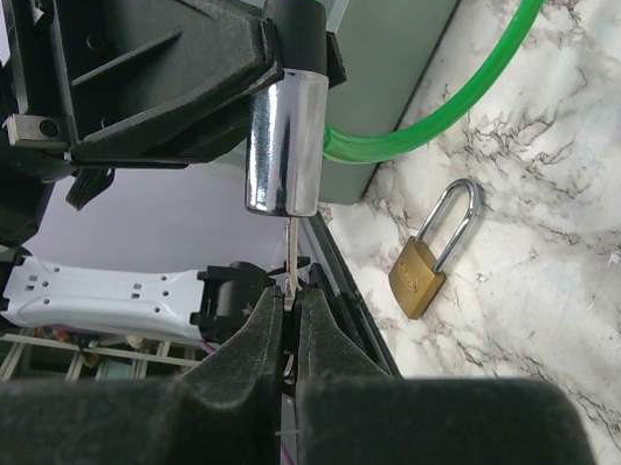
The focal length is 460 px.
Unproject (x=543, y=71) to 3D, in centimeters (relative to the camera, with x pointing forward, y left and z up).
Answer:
(30.2, -15.5, 10.7)

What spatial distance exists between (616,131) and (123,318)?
17.26 inches

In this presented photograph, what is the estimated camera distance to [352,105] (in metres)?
0.449

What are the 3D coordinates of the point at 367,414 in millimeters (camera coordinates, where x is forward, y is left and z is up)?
(33, -4, -13)

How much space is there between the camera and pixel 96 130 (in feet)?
0.514

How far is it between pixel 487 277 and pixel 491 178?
0.073 meters

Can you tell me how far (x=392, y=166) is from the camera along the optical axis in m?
0.478

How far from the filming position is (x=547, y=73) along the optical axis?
0.979ft

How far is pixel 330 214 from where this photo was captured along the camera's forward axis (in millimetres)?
619

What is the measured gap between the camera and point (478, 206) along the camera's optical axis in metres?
0.334

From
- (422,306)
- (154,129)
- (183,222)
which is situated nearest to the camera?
(154,129)

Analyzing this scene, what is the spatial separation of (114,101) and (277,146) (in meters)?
0.074

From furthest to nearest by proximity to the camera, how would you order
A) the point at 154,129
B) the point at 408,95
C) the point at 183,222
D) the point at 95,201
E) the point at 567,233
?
the point at 183,222 > the point at 95,201 > the point at 408,95 > the point at 567,233 > the point at 154,129

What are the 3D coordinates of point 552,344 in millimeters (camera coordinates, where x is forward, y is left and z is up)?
(249, -134, -62)

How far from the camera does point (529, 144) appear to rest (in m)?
0.300

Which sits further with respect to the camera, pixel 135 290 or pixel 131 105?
pixel 135 290

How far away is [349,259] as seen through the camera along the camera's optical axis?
53.0 cm

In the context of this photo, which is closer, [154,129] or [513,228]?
[154,129]

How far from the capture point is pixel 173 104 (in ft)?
0.439

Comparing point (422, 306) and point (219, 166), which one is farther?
point (219, 166)

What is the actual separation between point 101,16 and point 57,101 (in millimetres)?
34

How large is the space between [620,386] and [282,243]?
24.69 inches

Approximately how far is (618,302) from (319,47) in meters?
0.196
